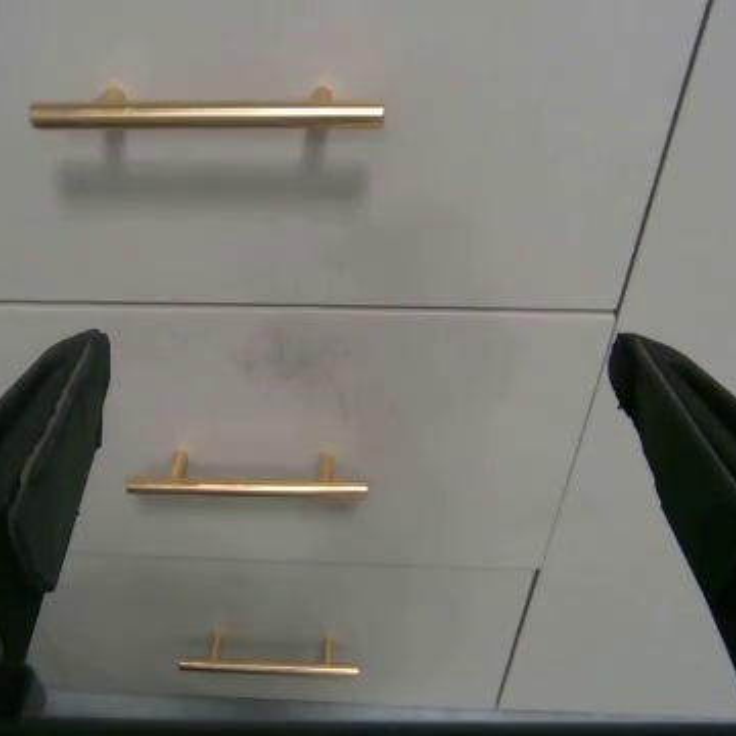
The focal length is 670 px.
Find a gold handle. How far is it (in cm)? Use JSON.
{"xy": [315, 113], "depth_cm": 26.3}
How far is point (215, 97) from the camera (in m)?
0.288
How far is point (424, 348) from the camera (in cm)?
36.7
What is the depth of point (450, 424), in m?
0.402
